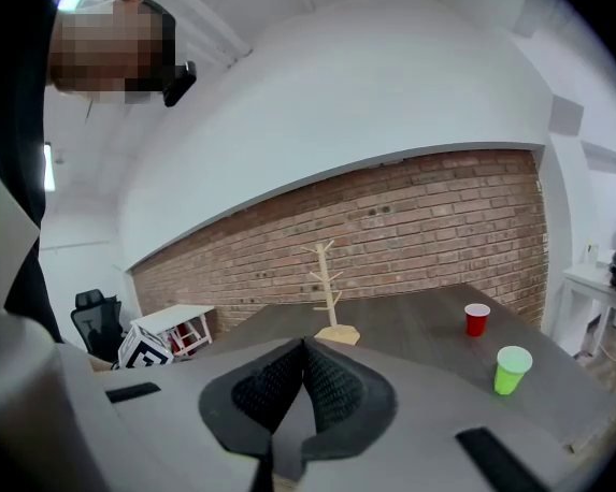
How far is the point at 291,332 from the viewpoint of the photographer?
0.639 metres

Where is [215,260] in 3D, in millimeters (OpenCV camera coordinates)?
(-782, 115, 1255)

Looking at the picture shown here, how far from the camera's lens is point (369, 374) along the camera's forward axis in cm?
5.7

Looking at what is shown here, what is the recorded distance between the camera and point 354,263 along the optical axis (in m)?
0.874

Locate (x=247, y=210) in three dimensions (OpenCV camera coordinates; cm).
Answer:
(-42.4, -25.9, 110.0)

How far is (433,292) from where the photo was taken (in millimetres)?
681

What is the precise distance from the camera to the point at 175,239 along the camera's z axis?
1.293m

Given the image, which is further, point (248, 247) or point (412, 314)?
point (248, 247)

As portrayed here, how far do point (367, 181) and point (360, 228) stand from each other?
0.850 ft

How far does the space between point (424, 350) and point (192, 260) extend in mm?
1793

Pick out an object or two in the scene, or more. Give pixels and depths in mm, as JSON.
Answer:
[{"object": "mug tree", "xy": [328, 293], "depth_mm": 517}]

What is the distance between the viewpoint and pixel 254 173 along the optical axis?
89.8 centimetres

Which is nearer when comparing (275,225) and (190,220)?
(275,225)

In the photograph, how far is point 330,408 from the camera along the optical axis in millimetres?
62

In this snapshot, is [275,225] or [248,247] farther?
[248,247]

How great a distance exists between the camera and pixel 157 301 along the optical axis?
1.877 meters

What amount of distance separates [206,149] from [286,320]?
133.9 cm

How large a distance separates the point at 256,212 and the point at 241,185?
0.686 ft
